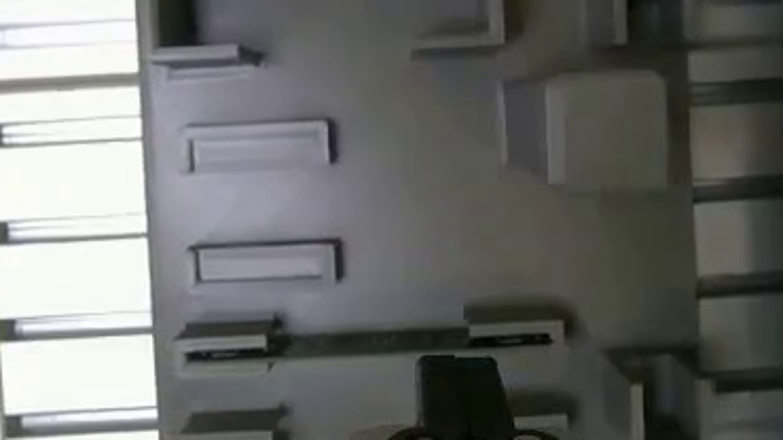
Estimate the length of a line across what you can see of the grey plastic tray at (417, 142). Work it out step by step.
True size: about 21.5 cm
Opposite edges: (149, 209), (688, 185)
Size in pixels = sqrt((688 - 149)^2 + (209 - 185)^2) = 540 px
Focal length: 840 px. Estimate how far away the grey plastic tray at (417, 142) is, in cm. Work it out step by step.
Depth = focal length * true size / size in pixels = 840 * 21.5 / 540 = 33.4 cm
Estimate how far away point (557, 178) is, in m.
0.194
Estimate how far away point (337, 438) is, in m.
0.331
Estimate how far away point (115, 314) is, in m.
0.338
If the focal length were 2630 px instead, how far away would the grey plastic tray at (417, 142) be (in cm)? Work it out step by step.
Depth = focal length * true size / size in pixels = 2630 * 21.5 / 540 = 104.7 cm
